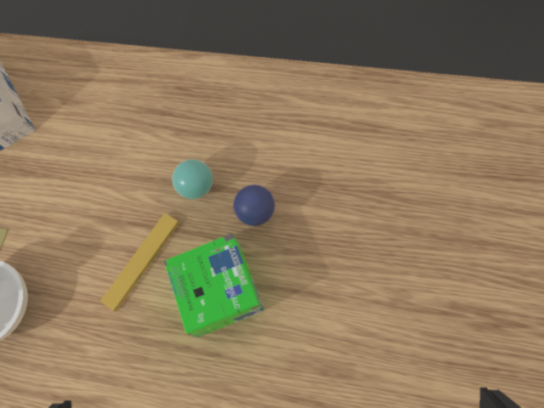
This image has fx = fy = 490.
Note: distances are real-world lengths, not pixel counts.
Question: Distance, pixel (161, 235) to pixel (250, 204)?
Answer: 10.1 centimetres

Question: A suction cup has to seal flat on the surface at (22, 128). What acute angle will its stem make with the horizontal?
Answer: 0 deg

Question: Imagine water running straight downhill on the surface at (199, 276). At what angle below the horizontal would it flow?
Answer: 0 deg

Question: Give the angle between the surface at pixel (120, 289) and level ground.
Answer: 0 deg

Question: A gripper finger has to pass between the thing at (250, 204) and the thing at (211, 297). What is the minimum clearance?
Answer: 1.7 centimetres

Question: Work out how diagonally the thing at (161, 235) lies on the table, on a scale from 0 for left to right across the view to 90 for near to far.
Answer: 57 deg

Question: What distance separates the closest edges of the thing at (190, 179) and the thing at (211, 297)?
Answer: 5.6 centimetres

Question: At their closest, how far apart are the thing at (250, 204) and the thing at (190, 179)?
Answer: 3.0 centimetres

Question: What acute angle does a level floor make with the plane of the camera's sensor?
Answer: 21 deg

